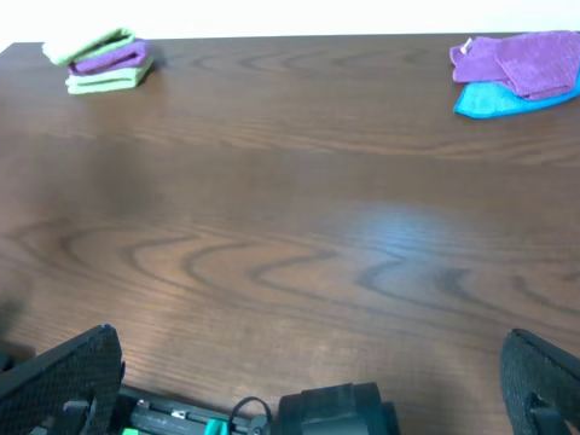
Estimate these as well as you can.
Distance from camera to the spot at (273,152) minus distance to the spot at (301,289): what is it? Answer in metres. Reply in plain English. The depth of the spot at (273,152) minus the depth of the spot at (301,289) comes out to 0.154m.
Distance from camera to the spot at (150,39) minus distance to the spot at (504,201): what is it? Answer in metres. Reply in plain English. The depth of the spot at (150,39) minus the depth of the spot at (504,201) comes out to 0.456m.
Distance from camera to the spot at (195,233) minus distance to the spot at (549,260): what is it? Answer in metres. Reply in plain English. The depth of the spot at (195,233) minus the depth of the spot at (549,260) comes out to 0.121m.
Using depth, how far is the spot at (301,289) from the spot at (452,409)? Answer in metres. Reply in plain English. Measured in 3D, the distance from the spot at (301,289) to the spot at (452,409) is 0.202m.
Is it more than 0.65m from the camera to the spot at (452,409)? no
